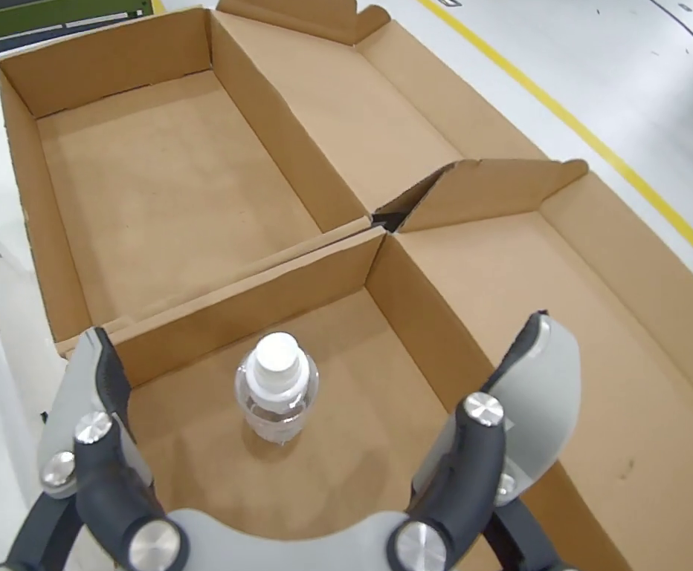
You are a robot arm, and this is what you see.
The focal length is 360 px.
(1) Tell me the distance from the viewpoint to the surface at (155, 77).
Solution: It's roughly 37.2 centimeters from the lens.
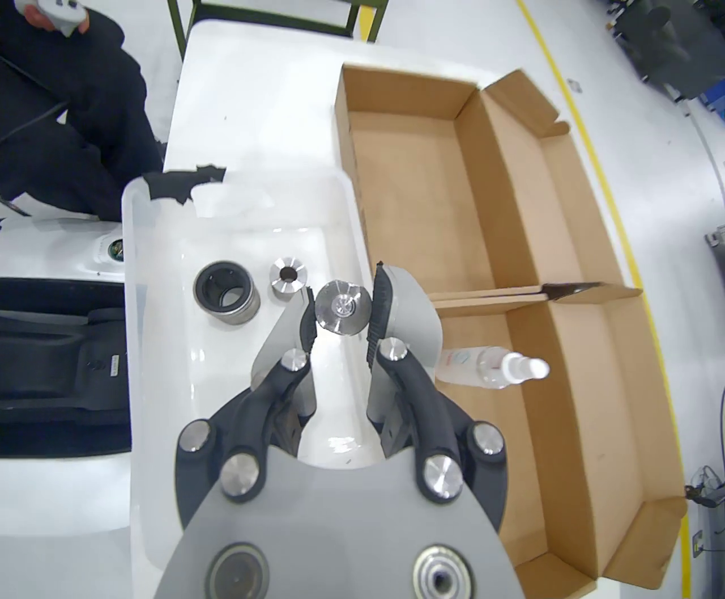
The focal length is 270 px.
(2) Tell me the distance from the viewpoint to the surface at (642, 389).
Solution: It's roughly 36.9 centimeters from the lens.
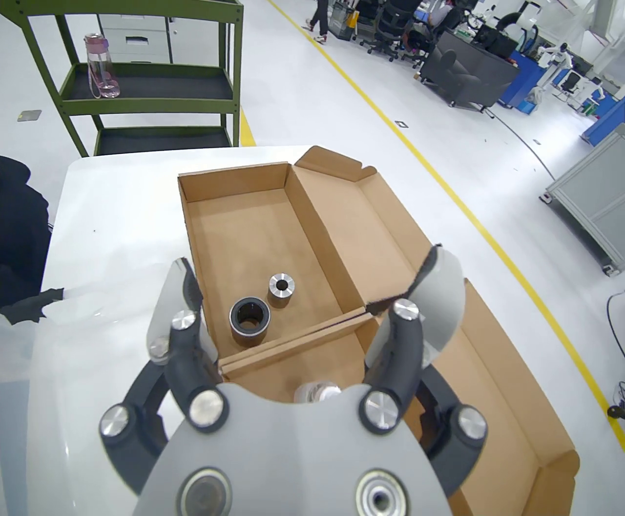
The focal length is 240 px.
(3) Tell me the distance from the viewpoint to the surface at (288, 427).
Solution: It's roughly 5.4 centimeters from the lens.
